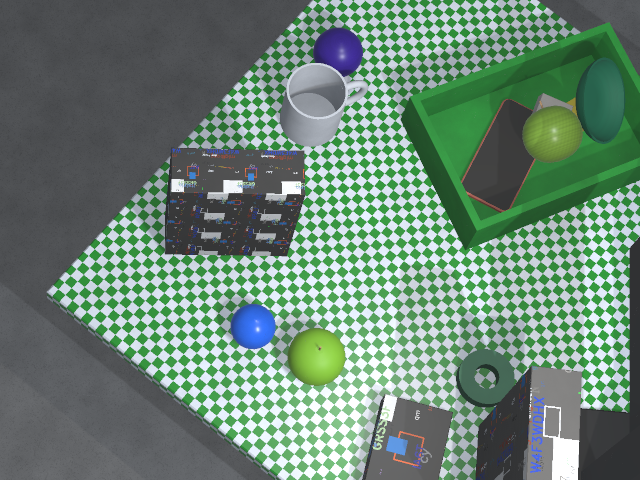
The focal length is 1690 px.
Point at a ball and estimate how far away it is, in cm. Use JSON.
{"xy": [253, 326], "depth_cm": 207.9}
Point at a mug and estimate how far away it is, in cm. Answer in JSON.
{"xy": [316, 103], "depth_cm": 224.9}
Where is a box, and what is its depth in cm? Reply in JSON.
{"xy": [233, 201], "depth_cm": 198.4}
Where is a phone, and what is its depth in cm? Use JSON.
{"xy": [500, 159], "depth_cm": 224.5}
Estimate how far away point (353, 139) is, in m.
2.24
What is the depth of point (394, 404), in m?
2.08
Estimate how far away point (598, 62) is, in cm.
219.6
